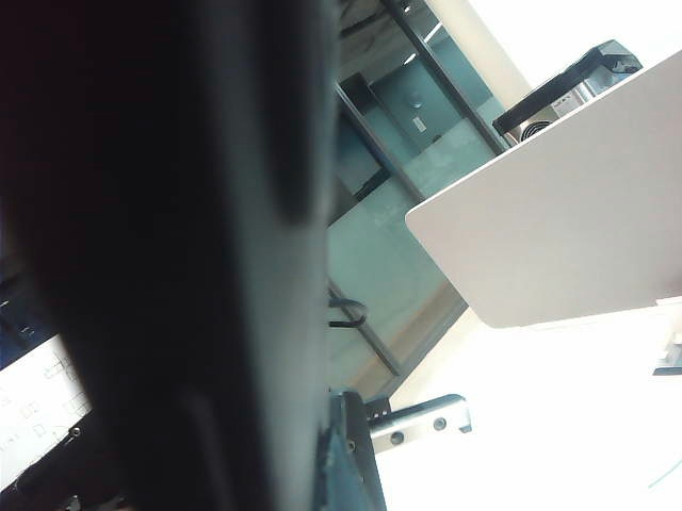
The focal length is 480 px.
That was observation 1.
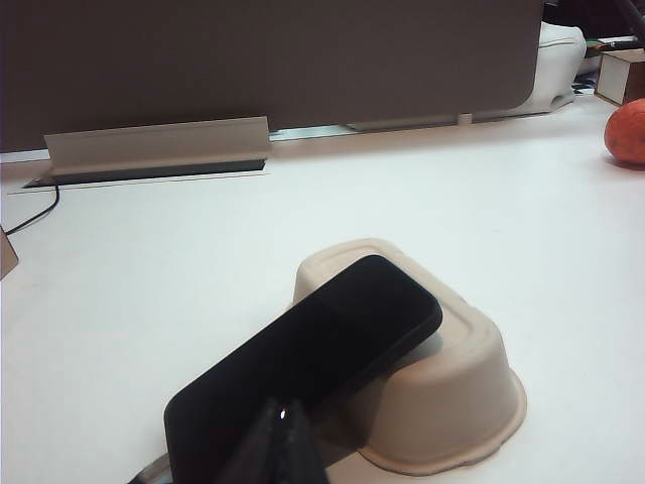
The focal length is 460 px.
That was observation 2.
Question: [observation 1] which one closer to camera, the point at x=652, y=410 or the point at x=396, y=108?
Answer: the point at x=652, y=410

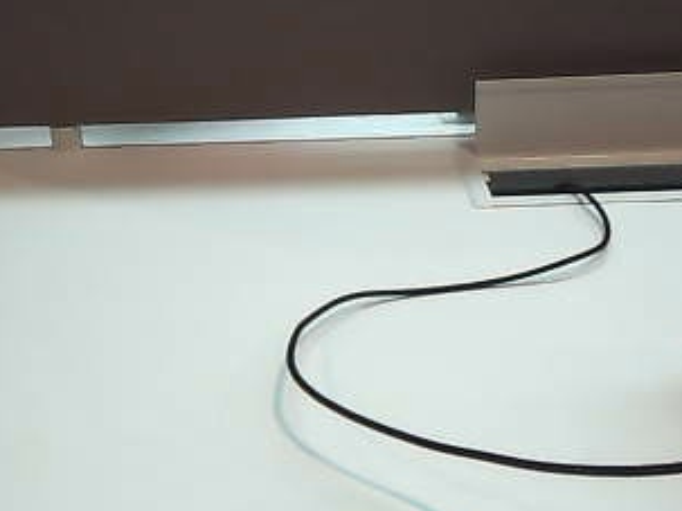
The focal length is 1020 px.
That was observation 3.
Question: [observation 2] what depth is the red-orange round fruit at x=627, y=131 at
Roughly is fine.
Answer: 2 feet

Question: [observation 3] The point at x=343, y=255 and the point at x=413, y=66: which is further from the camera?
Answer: the point at x=413, y=66

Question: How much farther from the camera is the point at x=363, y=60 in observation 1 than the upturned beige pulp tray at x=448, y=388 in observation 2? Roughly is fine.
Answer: 11 feet

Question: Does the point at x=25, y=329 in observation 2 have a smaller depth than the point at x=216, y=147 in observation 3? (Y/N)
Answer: Y

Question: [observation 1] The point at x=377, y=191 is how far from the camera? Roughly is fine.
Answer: 11 feet

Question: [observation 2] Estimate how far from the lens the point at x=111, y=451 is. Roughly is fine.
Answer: 1 foot

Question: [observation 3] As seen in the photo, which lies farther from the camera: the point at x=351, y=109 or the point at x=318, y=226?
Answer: the point at x=351, y=109

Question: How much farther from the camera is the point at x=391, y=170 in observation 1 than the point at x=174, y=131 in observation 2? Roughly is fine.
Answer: 9 feet

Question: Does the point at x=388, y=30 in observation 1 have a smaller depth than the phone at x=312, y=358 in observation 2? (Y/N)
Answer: N

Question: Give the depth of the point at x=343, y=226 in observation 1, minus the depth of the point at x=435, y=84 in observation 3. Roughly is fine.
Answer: 8 feet

